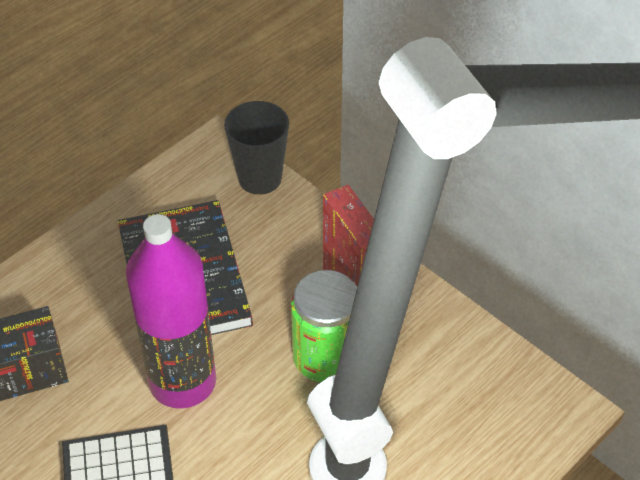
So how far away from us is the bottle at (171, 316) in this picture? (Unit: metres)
1.38m.

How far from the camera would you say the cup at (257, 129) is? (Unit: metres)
1.76m.

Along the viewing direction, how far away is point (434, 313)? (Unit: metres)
1.63m.

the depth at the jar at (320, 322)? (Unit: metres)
1.45m.

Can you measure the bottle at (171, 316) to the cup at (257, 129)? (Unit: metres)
0.46m.

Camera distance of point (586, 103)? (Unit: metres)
1.09m.

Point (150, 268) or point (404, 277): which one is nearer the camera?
Point (404, 277).

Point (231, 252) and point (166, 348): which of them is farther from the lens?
Point (231, 252).

